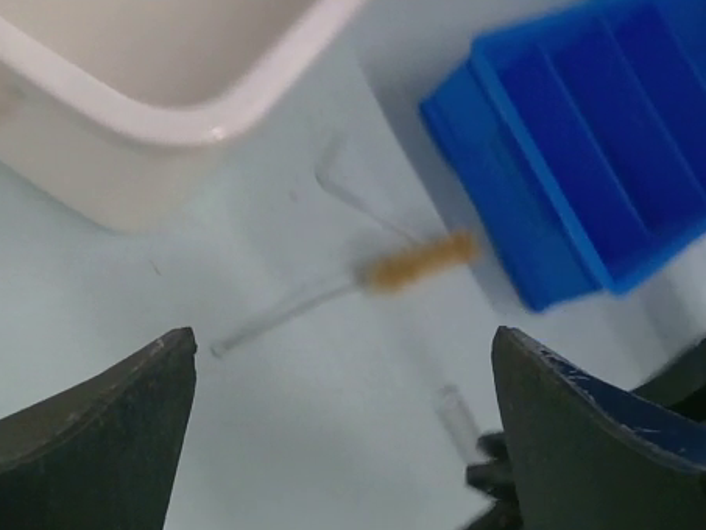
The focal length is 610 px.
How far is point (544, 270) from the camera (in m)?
0.436
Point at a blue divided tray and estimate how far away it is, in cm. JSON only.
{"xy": [605, 127], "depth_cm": 53.3}
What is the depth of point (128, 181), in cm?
28.4
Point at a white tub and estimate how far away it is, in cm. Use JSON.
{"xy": [97, 36], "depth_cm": 38.7}
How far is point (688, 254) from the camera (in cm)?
56.2
